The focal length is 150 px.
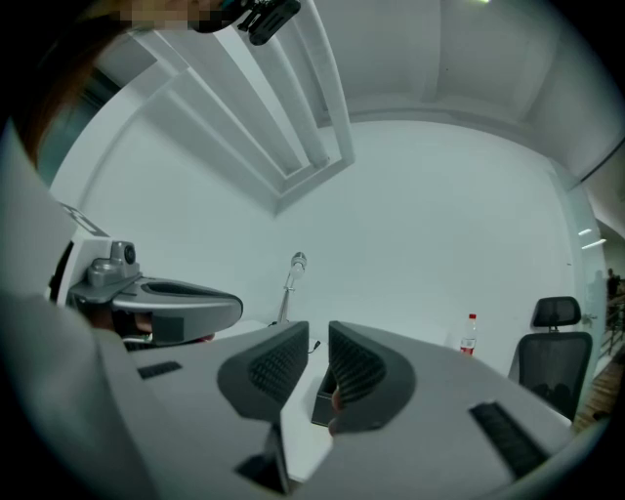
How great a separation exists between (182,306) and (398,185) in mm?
1015

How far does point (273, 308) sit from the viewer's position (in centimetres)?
84.2

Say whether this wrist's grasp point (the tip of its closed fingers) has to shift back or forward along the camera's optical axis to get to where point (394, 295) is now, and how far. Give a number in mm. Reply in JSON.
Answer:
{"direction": "forward", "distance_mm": 538}

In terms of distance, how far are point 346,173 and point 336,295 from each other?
787mm

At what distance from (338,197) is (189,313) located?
92.7 centimetres

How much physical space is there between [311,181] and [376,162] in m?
0.476

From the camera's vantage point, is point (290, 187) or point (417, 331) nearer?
point (417, 331)

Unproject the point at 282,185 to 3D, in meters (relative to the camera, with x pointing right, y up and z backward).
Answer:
(-0.252, 0.510, -1.095)

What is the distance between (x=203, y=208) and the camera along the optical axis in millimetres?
555

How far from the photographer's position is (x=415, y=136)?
32.34 inches

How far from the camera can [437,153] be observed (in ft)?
2.394

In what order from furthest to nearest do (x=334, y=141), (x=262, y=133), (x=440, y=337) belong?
(x=334, y=141) → (x=262, y=133) → (x=440, y=337)

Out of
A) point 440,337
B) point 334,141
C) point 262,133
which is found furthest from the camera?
point 334,141

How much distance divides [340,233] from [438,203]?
60.2cm

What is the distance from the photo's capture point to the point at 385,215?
763 millimetres

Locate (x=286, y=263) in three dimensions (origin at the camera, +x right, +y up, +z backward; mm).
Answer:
(-173, -85, -895)

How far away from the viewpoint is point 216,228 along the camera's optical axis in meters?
0.623

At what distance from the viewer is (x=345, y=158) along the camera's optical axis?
2.995 feet

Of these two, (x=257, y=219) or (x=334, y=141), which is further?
(x=334, y=141)

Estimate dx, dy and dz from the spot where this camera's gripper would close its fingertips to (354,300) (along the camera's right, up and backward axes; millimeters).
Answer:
(209, -202, -596)

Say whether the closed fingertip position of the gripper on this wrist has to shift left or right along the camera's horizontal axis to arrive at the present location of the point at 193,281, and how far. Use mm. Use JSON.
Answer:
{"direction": "left", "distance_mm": 508}

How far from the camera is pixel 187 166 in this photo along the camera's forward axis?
1.486 feet

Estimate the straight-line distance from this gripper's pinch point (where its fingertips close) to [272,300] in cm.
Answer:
83.3

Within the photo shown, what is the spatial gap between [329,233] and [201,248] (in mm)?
659

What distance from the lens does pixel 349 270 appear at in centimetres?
75.4

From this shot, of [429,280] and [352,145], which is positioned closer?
[429,280]

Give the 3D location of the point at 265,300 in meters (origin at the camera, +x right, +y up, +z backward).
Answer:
(-0.312, -0.320, -0.875)
